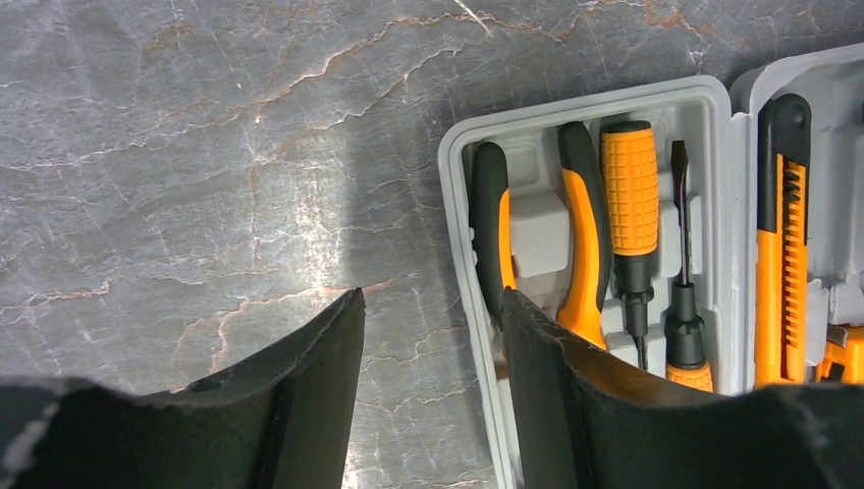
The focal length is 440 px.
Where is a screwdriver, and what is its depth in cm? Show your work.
Position in the image: (628, 137)
Endpoints: (612, 247), (656, 244)
Apparent size = sqrt((656 - 612)^2 + (247 - 244)^2) = 44 px
True size: about 1.8 cm
Distance = focal length * true size / apparent size = 440 * 1.8 / 44 = 18.0 cm
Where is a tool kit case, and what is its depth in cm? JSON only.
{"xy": [694, 112], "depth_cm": 18.2}
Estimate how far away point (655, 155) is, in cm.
18.1
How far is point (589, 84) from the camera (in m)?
0.191
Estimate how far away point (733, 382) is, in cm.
21.3
